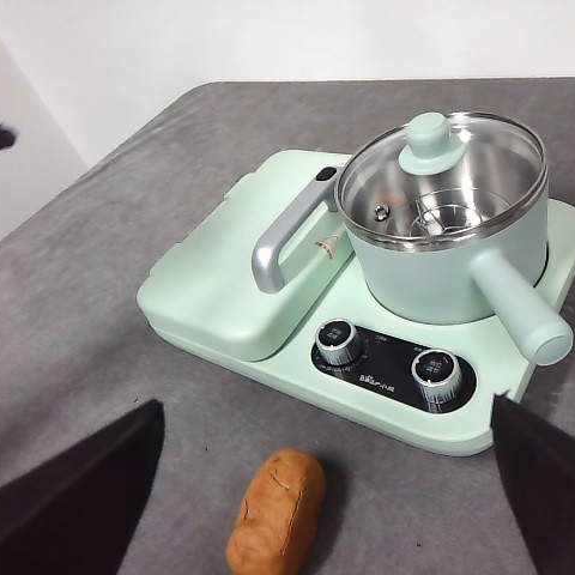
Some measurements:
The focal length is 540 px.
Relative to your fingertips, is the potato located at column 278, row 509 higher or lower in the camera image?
The potato located at column 278, row 509 is lower in the camera image.
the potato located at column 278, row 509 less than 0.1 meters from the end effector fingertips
no
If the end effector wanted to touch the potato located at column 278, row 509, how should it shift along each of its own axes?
Measured from the fingertips in the gripper's frame, the potato located at column 278, row 509 lies 0.03 meters left, 0.20 meters down and 0.18 meters forward.
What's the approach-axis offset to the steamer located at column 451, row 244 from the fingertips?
0.24 meters along the approach axis.
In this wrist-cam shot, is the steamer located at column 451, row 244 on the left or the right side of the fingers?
My answer: right.
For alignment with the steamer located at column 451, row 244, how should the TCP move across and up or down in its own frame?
It's 0.08 meters right and 0.03 meters down in the gripper's frame.
